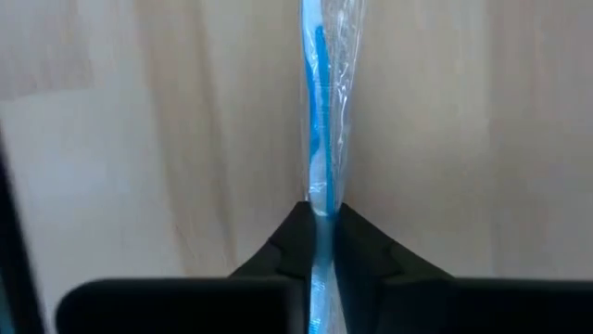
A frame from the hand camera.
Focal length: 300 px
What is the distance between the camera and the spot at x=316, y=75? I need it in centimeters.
Roughly 8.6 cm from the viewpoint.
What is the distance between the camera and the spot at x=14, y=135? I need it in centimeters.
Roughly 11.0 cm from the viewpoint.
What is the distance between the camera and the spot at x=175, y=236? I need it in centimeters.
Roughly 11.1 cm from the viewpoint.
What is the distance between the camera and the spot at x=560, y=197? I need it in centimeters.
Roughly 9.8 cm from the viewpoint.
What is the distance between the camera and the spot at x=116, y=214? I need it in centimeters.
Roughly 11.2 cm from the viewpoint.
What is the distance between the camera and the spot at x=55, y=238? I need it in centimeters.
Roughly 11.5 cm from the viewpoint.
